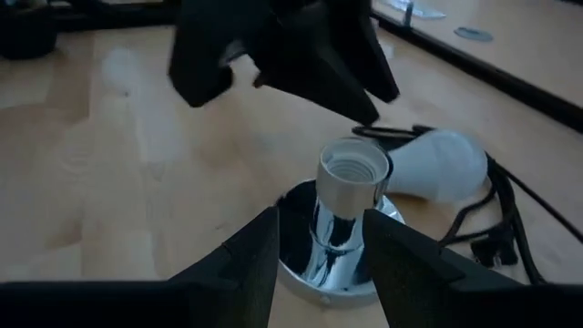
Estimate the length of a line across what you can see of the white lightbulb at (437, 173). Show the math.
Actual size ≈ 5.6 cm
Endpoints: (436, 200), (439, 130)
Size in the image = sqrt((439 - 436)^2 + (200 - 130)^2) = 70 px
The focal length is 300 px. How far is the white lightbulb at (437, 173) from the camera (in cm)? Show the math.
Depth = focal length * actual size / size in the image = 300 * 5.6 / 70 = 24.0 cm
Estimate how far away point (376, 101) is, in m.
0.37
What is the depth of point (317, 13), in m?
0.16
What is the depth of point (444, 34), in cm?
57.9
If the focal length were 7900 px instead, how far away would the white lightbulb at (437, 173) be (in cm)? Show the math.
Depth = focal length * actual size / size in the image = 7900 * 5.6 / 70 = 632.0 cm
